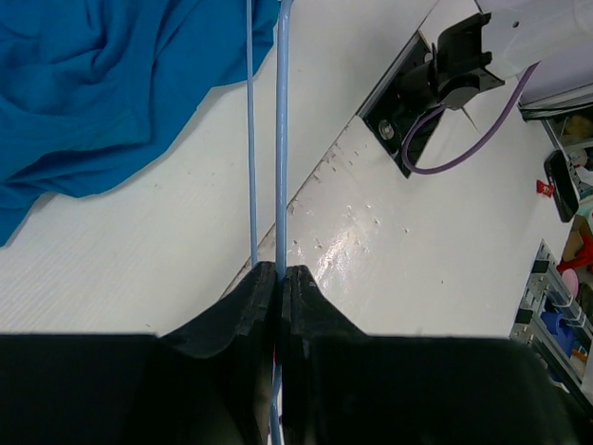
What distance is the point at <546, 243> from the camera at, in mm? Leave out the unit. 767
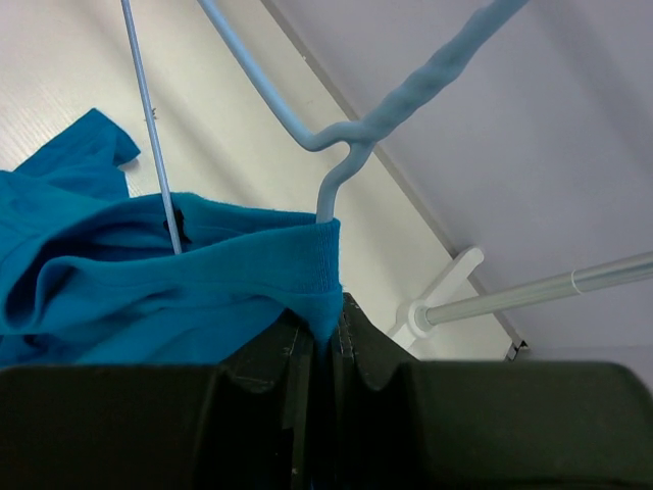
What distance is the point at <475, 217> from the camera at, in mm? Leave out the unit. 641
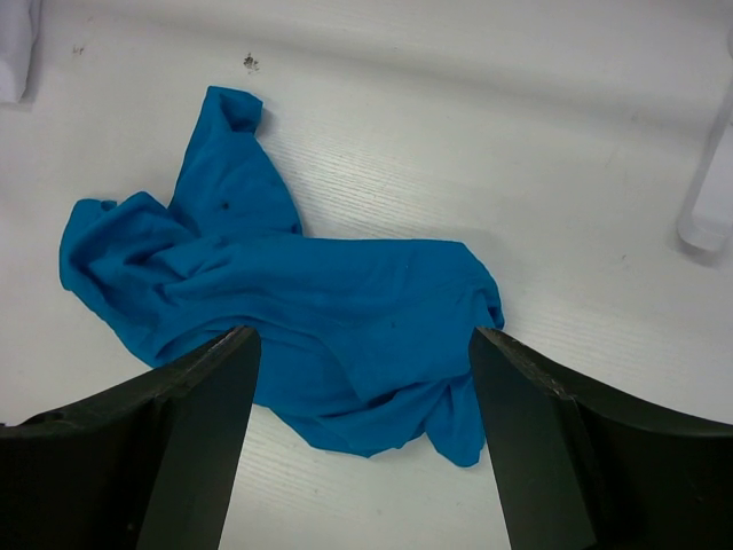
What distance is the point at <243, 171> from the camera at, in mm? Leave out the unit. 380
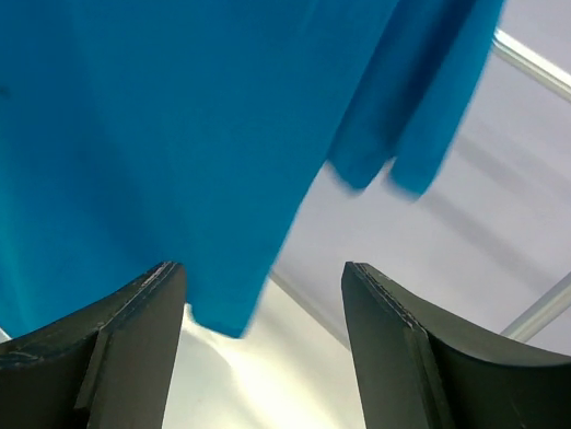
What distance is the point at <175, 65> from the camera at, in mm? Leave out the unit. 260
